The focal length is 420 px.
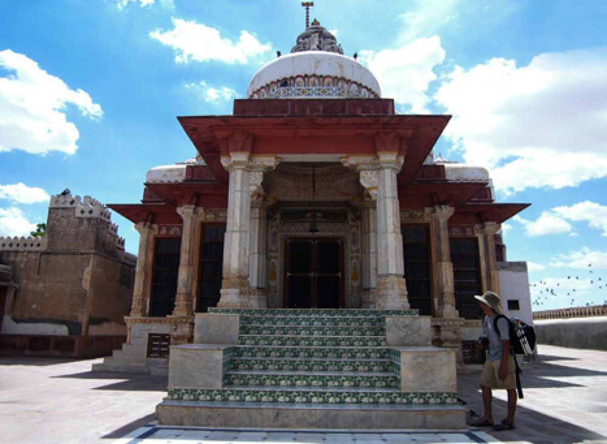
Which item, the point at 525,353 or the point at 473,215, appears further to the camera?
the point at 473,215

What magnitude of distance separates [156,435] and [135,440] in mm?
284

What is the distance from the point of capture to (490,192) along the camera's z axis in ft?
45.3

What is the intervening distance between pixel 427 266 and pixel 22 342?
15352mm

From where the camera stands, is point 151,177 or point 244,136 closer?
point 244,136

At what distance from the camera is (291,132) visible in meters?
9.09

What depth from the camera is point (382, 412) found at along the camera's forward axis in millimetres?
5246

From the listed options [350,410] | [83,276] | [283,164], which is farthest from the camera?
[83,276]

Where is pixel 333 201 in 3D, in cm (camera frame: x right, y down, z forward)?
(88, -60, 1238)

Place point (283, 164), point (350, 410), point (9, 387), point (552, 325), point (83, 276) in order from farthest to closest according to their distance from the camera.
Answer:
1. point (552, 325)
2. point (83, 276)
3. point (283, 164)
4. point (9, 387)
5. point (350, 410)

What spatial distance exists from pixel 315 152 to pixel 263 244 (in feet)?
12.5

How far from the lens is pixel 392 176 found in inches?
348

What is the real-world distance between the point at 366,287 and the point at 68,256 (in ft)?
41.0

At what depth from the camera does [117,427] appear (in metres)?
5.23

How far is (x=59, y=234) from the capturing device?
57.6 ft

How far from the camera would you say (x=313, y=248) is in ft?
40.9

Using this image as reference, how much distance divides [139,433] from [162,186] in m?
8.65

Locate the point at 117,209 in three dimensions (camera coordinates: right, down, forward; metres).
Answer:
(-5.90, -0.40, 13.47)

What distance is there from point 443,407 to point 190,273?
8.63 meters

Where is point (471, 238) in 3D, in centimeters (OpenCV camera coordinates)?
(525, 51, 1326)

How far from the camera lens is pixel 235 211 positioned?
8656 mm

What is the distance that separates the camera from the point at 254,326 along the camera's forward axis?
24.3 ft

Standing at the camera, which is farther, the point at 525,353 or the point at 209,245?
the point at 209,245
